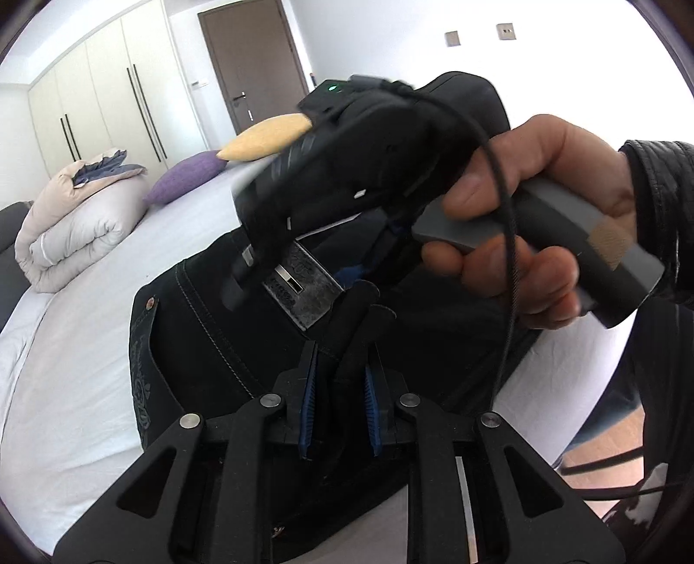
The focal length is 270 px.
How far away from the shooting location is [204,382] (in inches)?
6.19

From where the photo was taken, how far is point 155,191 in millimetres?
887

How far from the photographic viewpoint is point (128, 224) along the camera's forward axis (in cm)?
82.0
